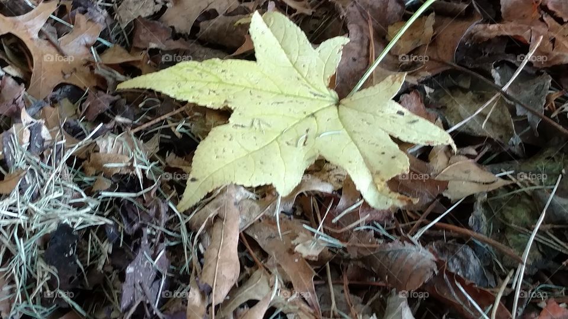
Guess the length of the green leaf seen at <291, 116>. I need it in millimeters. roughly 125 mm
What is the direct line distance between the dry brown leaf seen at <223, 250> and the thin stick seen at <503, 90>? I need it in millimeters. roughly 136 mm
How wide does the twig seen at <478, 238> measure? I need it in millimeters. roughly 2 mm
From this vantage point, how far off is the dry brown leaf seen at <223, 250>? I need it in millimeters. roughly 239 mm
